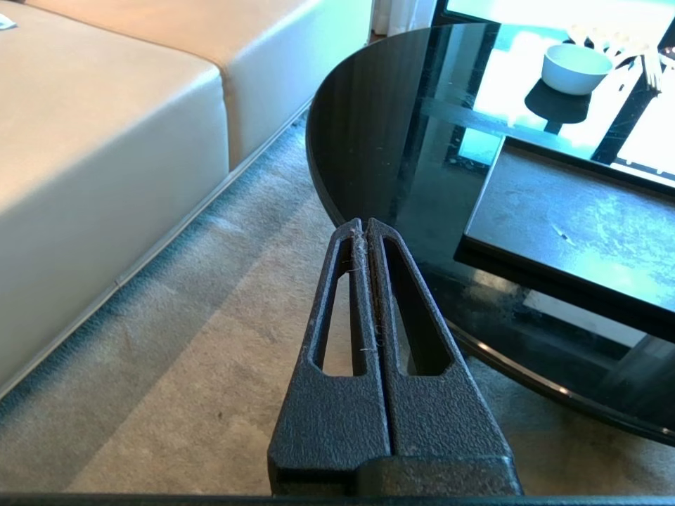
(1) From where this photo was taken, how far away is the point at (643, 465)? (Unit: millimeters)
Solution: Depth: 826 millimeters.
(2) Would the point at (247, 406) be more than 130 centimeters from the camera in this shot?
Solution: No
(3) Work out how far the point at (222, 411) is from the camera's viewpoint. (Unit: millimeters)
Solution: 835 millimeters from the camera.
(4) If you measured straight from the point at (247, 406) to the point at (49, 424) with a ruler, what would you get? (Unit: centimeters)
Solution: Looks like 34.7 centimeters.
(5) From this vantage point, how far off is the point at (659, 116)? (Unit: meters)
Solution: About 0.816 meters.
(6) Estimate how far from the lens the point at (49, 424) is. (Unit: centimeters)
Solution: 79.0 centimeters from the camera.
